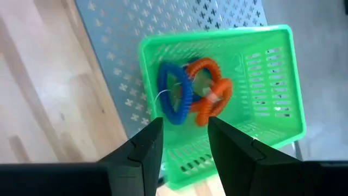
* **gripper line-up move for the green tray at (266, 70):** 11 centimetres right / 1 centimetre up.
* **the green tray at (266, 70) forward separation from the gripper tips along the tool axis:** 13 centimetres.
